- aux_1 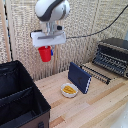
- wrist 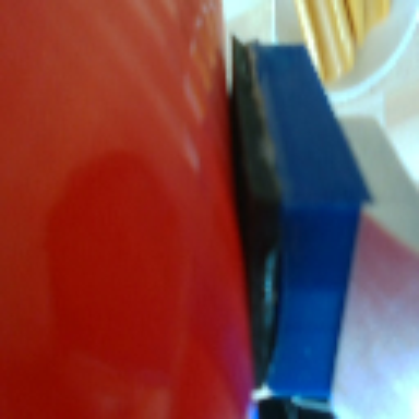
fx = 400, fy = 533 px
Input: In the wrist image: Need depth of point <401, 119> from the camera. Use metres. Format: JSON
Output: {"answer_m": 0.389}
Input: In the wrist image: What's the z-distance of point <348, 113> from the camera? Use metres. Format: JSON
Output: {"answer_m": 0.382}
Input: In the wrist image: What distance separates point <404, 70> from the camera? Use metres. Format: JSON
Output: {"answer_m": 0.362}
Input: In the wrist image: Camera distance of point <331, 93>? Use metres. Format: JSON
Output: {"answer_m": 0.321}
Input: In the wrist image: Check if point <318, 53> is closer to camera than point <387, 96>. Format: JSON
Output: {"answer": true}
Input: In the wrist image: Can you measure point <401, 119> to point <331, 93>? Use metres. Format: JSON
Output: {"answer_m": 0.110}
